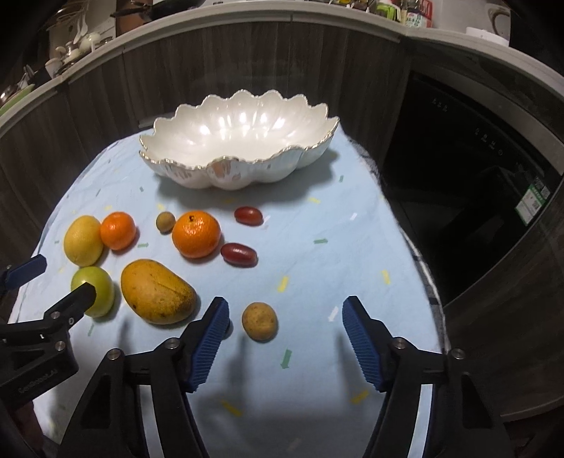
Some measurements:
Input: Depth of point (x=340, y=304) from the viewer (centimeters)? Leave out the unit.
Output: 17.2
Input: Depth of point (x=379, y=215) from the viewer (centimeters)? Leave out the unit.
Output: 23.2
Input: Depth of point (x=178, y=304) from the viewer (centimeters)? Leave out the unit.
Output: 14.4
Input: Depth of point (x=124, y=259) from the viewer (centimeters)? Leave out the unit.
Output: 19.0
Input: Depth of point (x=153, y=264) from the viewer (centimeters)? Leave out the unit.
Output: 15.7
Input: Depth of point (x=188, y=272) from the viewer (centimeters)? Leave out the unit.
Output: 18.7
